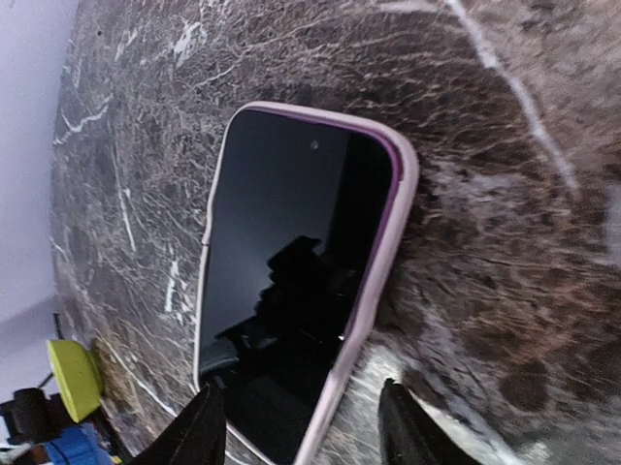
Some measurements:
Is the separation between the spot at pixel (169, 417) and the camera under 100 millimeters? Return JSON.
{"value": false}
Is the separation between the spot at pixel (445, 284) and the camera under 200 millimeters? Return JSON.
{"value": true}
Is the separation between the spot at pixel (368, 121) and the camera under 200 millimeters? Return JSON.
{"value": true}
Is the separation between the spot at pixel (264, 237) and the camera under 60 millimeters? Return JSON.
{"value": false}
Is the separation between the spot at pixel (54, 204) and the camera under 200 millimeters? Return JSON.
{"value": false}
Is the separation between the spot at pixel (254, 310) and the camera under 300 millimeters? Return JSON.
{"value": true}
